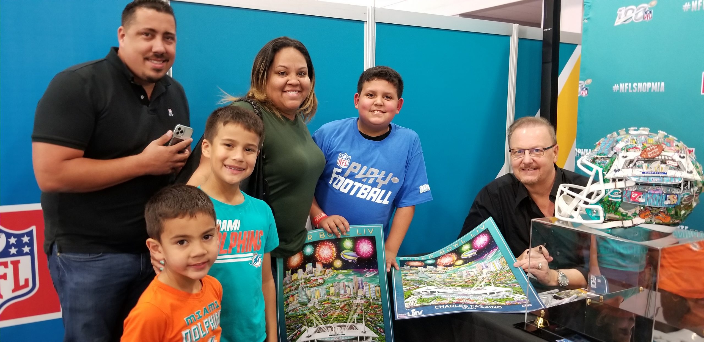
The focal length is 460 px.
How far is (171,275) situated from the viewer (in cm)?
120

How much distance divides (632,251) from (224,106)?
1.29 meters

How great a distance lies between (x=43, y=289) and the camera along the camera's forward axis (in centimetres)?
186

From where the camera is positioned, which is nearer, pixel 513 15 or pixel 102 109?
pixel 102 109

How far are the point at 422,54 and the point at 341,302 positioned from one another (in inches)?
67.6

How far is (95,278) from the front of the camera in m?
1.45

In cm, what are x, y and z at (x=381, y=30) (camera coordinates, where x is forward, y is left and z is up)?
(263, -17, 80)

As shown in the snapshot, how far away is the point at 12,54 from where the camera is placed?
5.69ft

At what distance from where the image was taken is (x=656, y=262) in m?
1.21

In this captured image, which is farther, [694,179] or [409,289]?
[409,289]

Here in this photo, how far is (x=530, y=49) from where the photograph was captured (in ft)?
10.5

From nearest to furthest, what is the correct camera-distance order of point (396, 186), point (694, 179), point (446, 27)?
point (694, 179), point (396, 186), point (446, 27)

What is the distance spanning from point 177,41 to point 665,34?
2.47 metres

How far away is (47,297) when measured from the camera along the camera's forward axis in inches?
73.7

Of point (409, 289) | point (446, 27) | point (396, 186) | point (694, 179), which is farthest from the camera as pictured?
point (446, 27)

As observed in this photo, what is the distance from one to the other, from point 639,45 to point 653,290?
1855 mm

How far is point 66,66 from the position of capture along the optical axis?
6.03 ft

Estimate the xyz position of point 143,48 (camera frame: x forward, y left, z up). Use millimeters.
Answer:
(1475, 668, 391)

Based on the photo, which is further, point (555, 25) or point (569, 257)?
point (555, 25)

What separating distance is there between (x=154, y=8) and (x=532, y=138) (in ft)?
5.09

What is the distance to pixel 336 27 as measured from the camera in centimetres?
248

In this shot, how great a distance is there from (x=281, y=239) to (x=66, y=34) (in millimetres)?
1188

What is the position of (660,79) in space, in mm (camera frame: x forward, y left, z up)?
(2475, -1657, 491)
